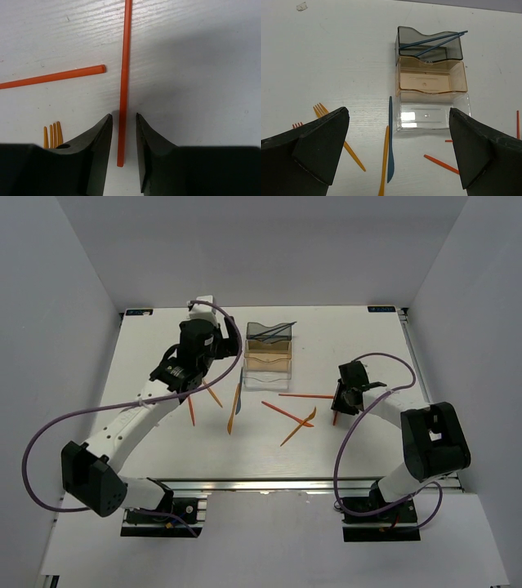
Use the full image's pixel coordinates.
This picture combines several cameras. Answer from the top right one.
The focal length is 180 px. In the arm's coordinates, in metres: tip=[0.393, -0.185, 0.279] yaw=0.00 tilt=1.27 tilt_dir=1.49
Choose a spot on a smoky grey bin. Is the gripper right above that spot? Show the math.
Smoky grey bin: pixel (454, 50)
Where the gripper would land: (373, 142)
Gap right in the image ≈ 0.192 m
Gap up in the image ≈ 0.236 m
Image right, in the arm's axes = (cos(yaw), sin(yaw)) = (cos(0.00), sin(0.00)) = (1.000, 0.000)
Image up, in the arm's axes = (-sin(yaw), cos(yaw)) = (0.000, 1.000)
Move = gap right × image right + gap up × image up = 0.192 × (1.000, 0.000) + 0.236 × (0.000, 1.000) = (0.192, 0.236) m
Target = tip + move = (0.393, -0.185) + (0.192, 0.236) = (0.585, 0.051) m
Distance to move = √(0.192² + 0.236²) = 0.304 m
Lined up (within 0.02 m)? 0.304 ≥ 0.02, so no
